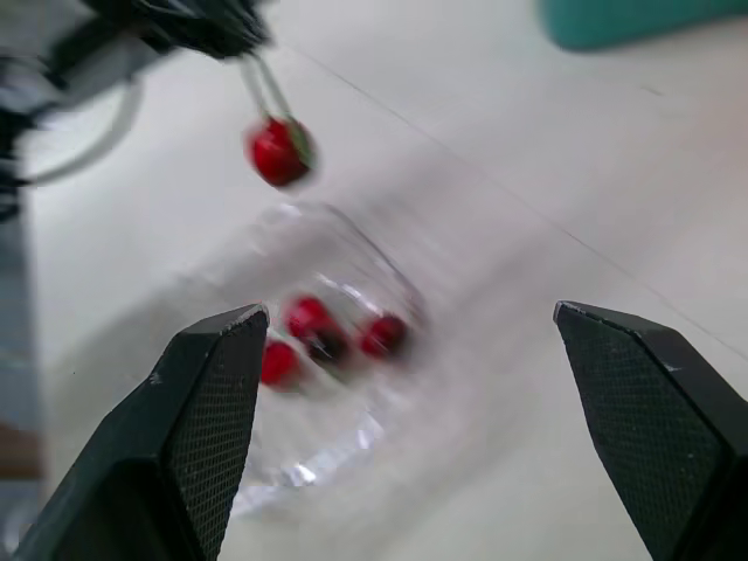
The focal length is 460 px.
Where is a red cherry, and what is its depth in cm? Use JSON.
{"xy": [386, 333], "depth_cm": 28.7}
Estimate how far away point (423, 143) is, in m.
0.428
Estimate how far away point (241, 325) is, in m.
0.084
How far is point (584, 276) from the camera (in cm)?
29.7
